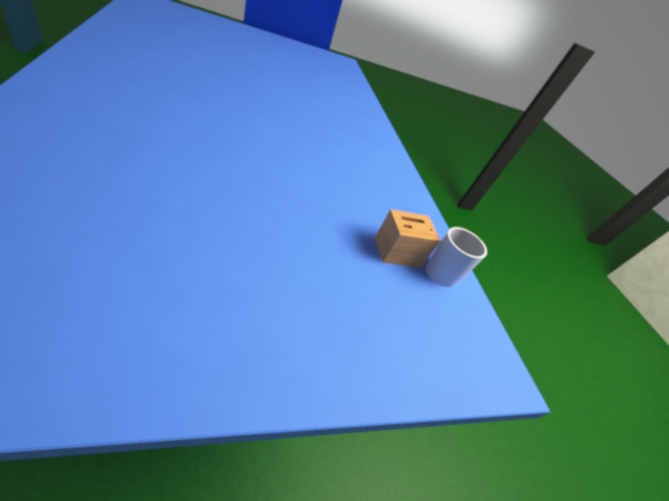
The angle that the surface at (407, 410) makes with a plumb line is 90 deg.
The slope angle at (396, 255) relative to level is 90 deg.
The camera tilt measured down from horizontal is 42 deg.
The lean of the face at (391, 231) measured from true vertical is 0 deg.
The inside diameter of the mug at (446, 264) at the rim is 2.7 inches.
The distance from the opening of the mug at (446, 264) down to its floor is 3.4 inches.
